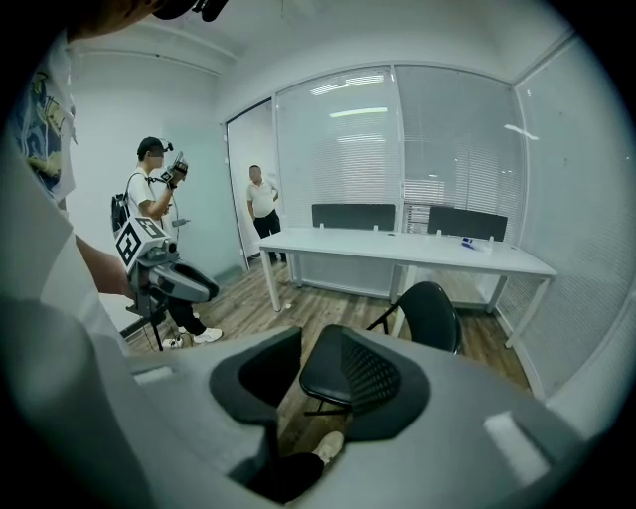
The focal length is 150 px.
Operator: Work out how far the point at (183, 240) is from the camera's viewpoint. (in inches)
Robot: 57.8 inches
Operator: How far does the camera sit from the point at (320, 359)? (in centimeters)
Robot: 60.4 centimeters
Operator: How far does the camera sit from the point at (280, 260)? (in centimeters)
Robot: 265.1 centimeters
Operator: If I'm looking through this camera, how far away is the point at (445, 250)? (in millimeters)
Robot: 809 millimeters
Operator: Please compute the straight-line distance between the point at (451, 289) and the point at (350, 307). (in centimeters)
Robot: 111.2 centimeters
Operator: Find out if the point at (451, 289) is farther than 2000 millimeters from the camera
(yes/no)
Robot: No
